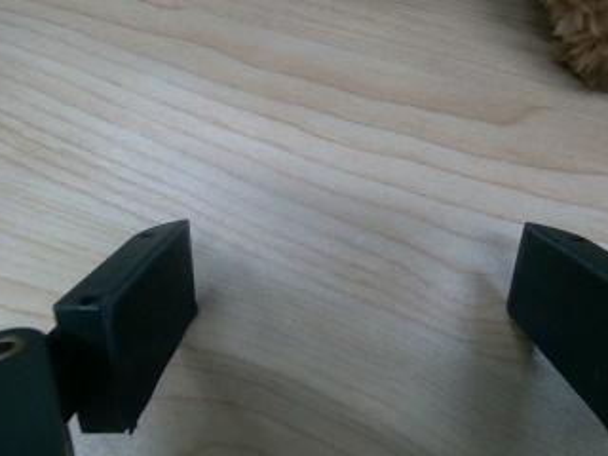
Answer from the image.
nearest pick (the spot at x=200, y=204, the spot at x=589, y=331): spot at x=589, y=331
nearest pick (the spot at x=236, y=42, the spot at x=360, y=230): spot at x=360, y=230
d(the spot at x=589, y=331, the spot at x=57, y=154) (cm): 14.2
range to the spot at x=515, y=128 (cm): 12.7
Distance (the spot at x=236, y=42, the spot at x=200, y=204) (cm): 6.8
